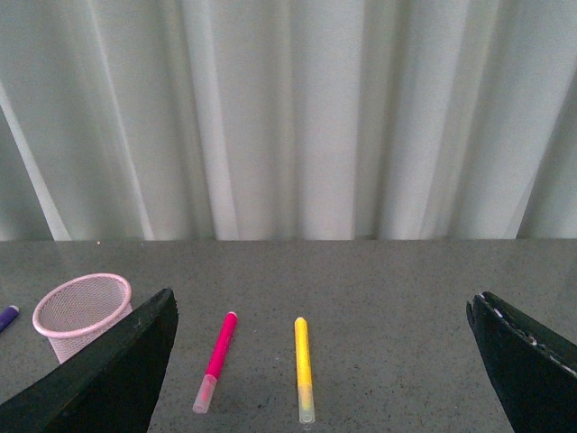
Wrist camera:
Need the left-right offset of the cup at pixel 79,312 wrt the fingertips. Should be 23.2 centimeters to the left.
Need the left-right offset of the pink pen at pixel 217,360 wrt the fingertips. Should be 8.9 centimeters to the left.
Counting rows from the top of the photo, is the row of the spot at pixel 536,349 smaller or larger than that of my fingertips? The row number is larger for the spot at pixel 536,349.
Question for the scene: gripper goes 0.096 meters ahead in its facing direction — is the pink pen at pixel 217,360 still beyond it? yep
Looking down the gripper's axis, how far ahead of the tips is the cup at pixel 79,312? 20.3 centimeters forward.
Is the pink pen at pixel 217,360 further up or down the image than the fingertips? The pink pen at pixel 217,360 is further down in the image.
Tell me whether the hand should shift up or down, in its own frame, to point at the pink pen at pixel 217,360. It's down in the gripper's frame.
